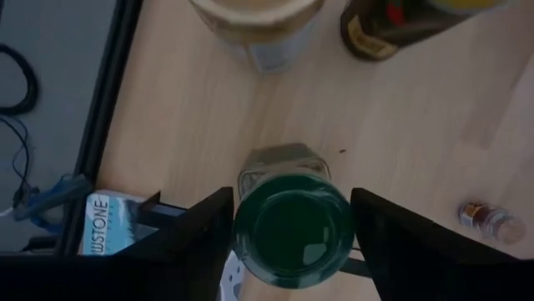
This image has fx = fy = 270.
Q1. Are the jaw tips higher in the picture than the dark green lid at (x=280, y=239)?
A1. yes

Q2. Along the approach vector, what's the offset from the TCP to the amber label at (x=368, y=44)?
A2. approx. 8.2 centimetres

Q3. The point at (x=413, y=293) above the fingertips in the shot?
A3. no

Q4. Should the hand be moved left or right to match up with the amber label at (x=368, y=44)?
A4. right

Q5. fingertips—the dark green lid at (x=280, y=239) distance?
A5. approx. 2.7 centimetres

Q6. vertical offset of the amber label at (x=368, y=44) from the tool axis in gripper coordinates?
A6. 6.1 centimetres up

